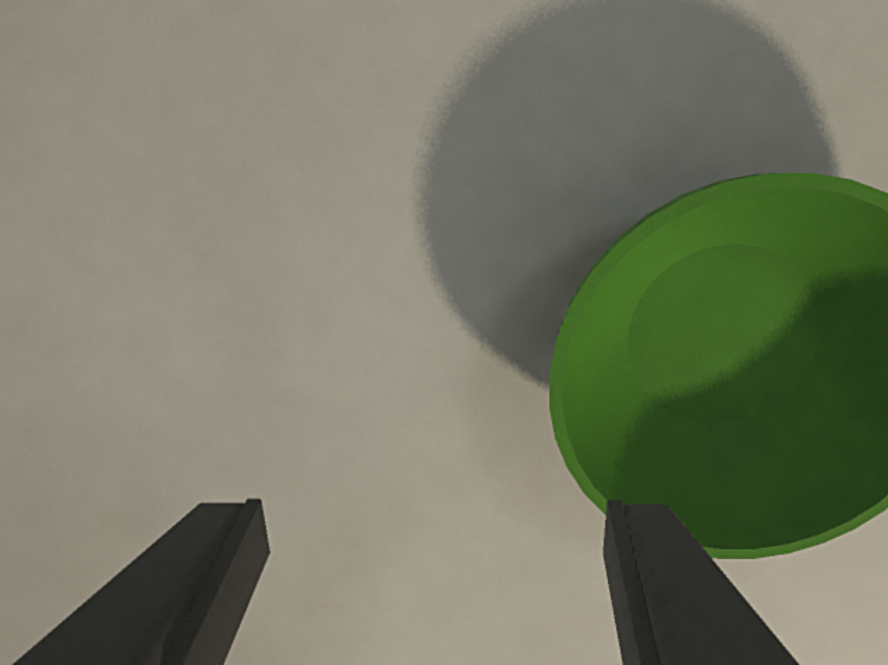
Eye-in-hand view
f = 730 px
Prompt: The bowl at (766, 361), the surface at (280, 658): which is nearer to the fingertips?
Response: the bowl at (766, 361)

